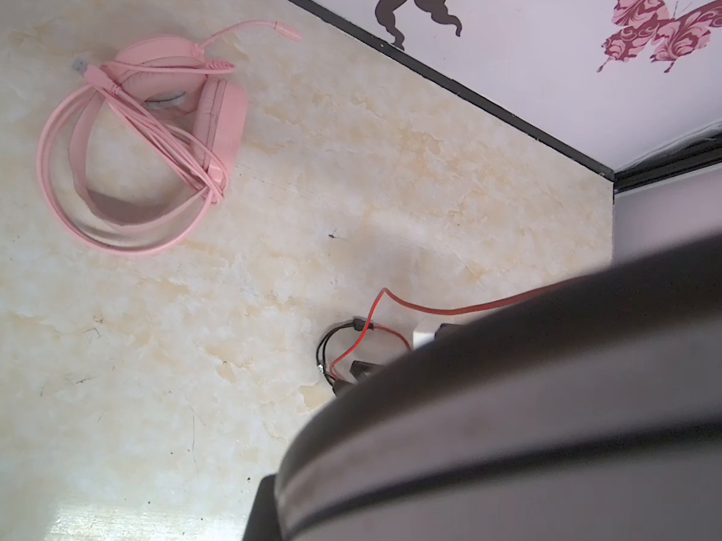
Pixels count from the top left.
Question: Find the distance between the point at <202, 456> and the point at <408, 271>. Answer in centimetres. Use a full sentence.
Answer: The 3D distance between the point at <202, 456> and the point at <408, 271> comes to 35.3 centimetres.

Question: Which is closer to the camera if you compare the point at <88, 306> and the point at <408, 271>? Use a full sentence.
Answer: Of the point at <88, 306> and the point at <408, 271>, nearest the camera position is the point at <88, 306>.

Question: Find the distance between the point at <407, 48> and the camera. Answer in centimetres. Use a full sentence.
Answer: The point at <407, 48> is at a depth of 67.9 centimetres.

